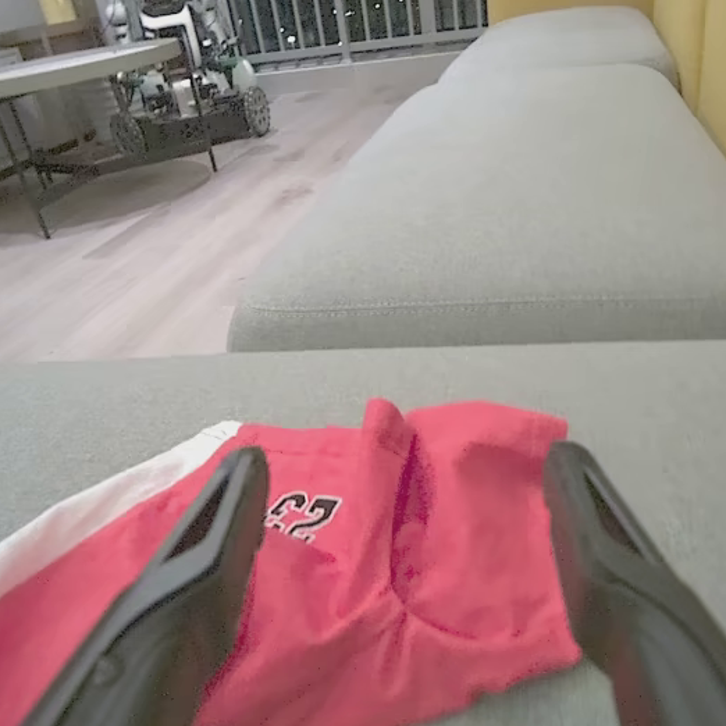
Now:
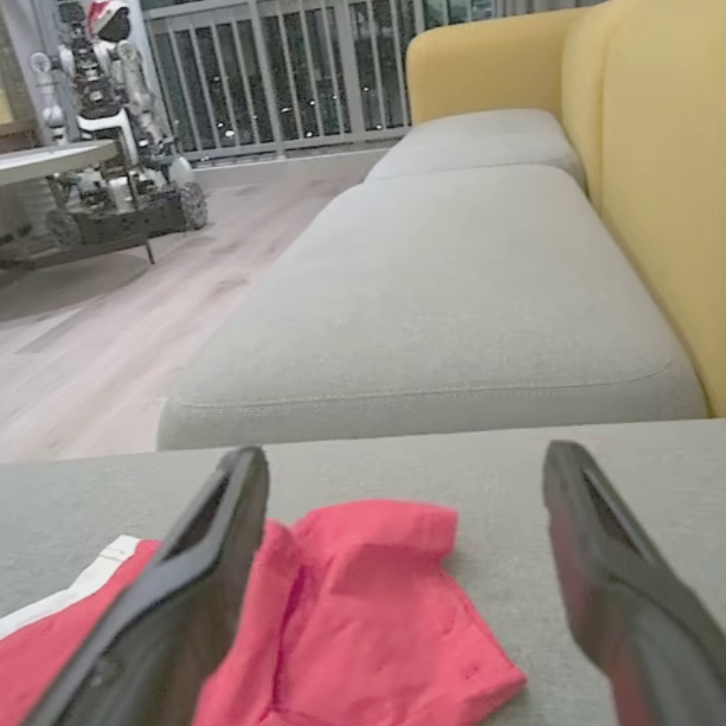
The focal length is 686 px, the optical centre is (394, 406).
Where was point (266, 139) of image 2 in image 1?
[331, 41]
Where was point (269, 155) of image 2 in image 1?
[334, 58]
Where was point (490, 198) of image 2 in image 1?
[578, 98]
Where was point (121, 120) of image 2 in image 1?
[184, 18]
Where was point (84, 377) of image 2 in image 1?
[149, 284]
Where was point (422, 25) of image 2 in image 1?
out of view
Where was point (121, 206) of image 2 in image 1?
[184, 111]
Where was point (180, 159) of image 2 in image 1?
[243, 61]
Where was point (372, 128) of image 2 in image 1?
[444, 29]
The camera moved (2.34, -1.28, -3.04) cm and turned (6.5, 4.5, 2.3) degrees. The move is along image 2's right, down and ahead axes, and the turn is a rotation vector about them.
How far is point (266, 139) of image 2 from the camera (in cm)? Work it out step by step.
Same point in image 1: (331, 41)
Lens distortion: small
With the camera's turn undone = (331, 41) rotated by (-6.5, -4.5, -2.3) degrees = (268, 136)
Disparity in y = 136 - 139 = -3 px, too small to triangulate
Estimated depth ~ 420.8 cm
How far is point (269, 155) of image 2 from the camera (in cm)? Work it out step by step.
Same point in image 1: (334, 58)
Lens distortion: small
With the camera's turn undone = (334, 58) rotated by (-6.5, -4.5, -2.3) degrees = (272, 151)
Disparity in y = 151 - 155 = -4 px, too small to triangulate
Estimated depth ~ 424.4 cm
